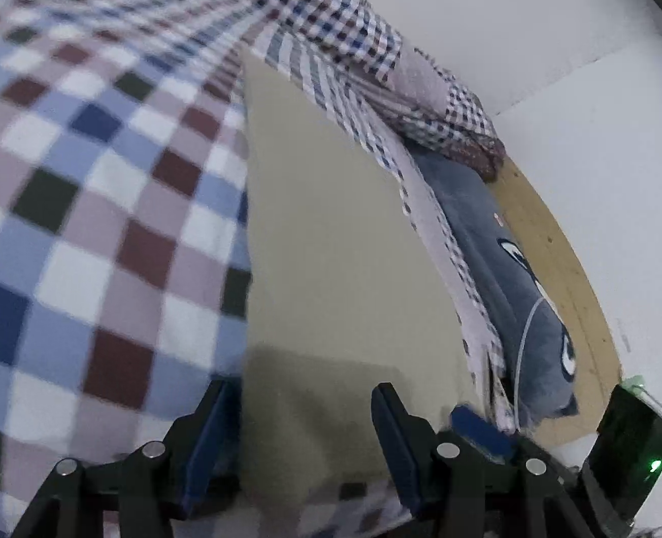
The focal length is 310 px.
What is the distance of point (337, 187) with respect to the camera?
253 mm

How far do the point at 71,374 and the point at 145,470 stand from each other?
0.043m

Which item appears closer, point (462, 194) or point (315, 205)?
point (315, 205)

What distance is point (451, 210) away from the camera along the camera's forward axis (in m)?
0.963

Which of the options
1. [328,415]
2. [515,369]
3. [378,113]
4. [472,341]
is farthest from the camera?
[378,113]

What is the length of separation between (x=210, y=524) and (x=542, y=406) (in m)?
0.761

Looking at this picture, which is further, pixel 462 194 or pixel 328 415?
pixel 462 194

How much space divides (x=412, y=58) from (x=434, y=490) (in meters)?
1.089

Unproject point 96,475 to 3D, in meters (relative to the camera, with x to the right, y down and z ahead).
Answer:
(-0.062, 0.054, 0.052)

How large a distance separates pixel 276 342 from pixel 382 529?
0.200 m

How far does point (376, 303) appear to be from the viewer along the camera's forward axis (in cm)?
21.6

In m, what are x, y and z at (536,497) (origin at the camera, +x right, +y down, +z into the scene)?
(0.053, 0.052, 0.049)

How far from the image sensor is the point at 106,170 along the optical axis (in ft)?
0.343

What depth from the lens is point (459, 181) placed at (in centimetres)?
105.2

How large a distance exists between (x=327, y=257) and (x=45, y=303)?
0.505 feet

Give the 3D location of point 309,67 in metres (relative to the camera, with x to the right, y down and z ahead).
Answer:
(-0.031, -0.415, 0.545)

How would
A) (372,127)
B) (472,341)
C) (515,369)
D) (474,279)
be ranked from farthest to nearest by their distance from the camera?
(474,279), (372,127), (515,369), (472,341)

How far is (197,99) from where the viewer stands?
172mm

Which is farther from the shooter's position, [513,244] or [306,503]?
[513,244]

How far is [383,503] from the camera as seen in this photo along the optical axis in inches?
6.99

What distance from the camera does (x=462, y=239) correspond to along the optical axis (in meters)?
0.879

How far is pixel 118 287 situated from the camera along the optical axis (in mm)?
93

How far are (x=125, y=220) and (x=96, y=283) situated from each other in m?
0.030
